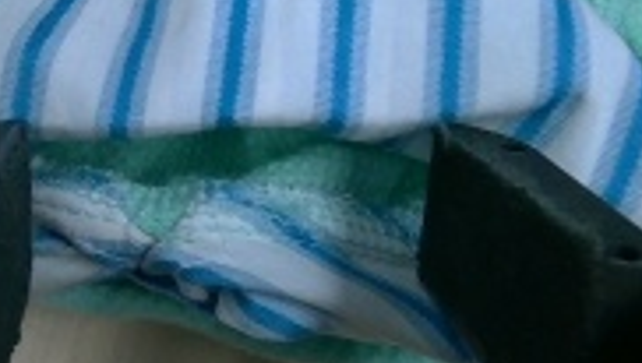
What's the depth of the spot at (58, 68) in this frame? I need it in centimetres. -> 9.0 centimetres.
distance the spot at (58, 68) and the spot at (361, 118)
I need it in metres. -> Around 0.037 metres.
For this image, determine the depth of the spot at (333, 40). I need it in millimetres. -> That's 92 millimetres.
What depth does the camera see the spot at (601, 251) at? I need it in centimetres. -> Its depth is about 7.4 centimetres.
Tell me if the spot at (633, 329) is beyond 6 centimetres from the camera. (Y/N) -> Y.
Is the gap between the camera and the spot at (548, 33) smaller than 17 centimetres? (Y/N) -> Y.
